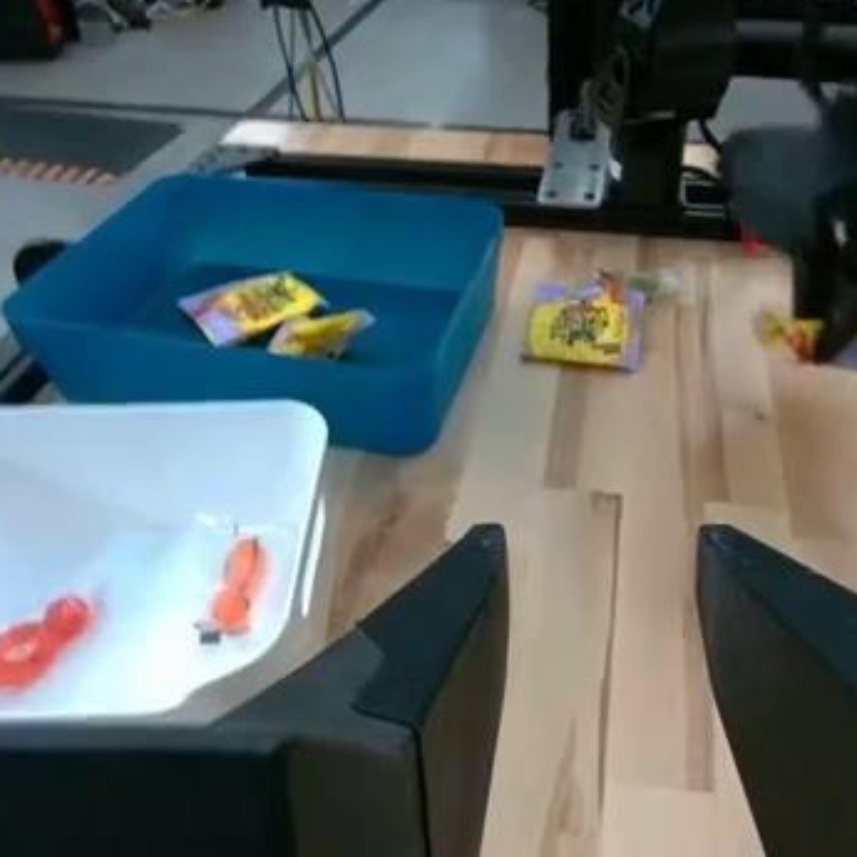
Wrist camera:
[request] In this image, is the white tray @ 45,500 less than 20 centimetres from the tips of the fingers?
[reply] no
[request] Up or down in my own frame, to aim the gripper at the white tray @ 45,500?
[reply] down
